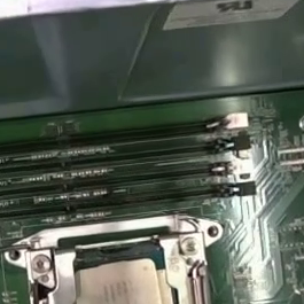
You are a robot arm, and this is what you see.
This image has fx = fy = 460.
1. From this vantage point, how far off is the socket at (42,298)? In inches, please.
about 8.0 in
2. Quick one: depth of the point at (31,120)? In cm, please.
about 21.1 cm
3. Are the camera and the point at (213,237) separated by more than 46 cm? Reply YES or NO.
NO
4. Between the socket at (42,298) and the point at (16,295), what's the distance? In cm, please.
about 1.3 cm
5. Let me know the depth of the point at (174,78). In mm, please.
about 182 mm
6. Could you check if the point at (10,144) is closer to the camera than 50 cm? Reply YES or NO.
YES
